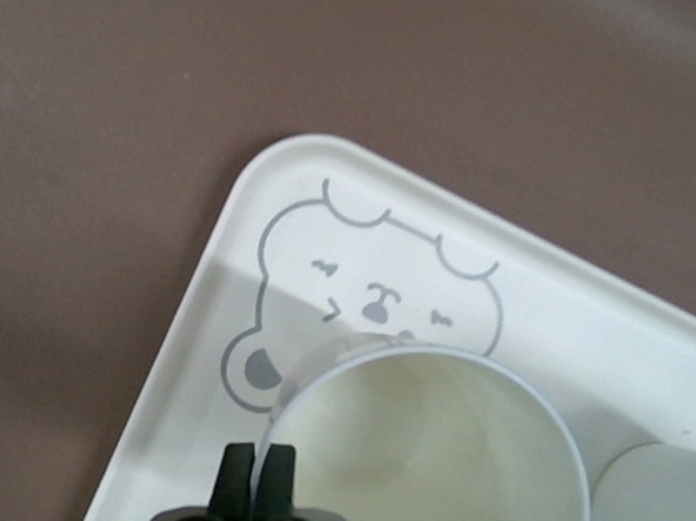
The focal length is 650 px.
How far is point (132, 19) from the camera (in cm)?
22.9
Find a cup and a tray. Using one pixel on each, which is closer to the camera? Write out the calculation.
Cup: pixel (420, 438), depth ≈ 21.7 cm
Tray: pixel (332, 245), depth ≈ 24.1 cm
Comparison: 21.7 < 24.1
Closer to the camera: cup
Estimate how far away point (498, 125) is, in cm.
25.7
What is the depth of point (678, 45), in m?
0.27
